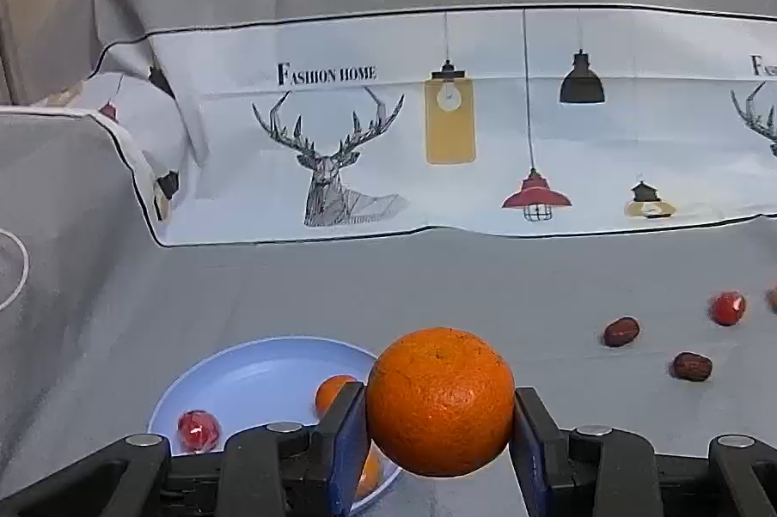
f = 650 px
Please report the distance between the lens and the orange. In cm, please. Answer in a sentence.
The distance between the lens and the orange is 12.5 cm.
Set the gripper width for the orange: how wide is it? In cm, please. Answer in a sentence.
For the orange, the width is 3.0 cm.
